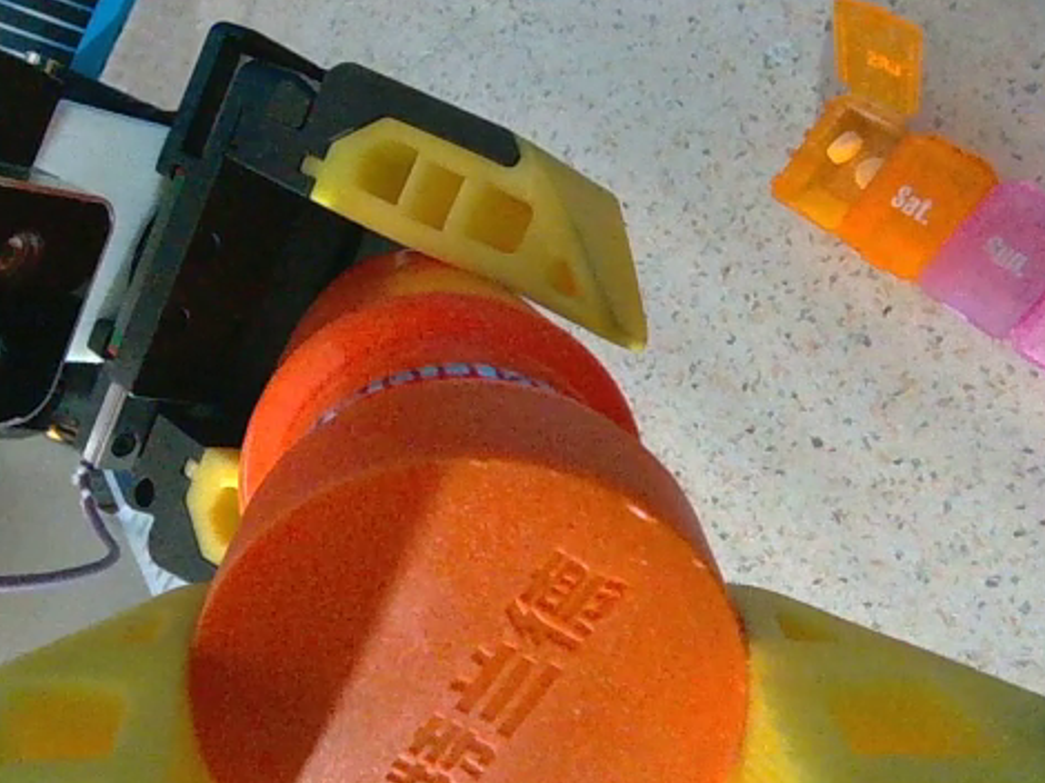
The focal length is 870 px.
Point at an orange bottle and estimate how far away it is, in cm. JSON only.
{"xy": [472, 632], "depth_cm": 7.2}
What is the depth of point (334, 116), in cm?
15.5
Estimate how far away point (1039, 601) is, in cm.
24.2
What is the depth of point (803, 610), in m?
0.082
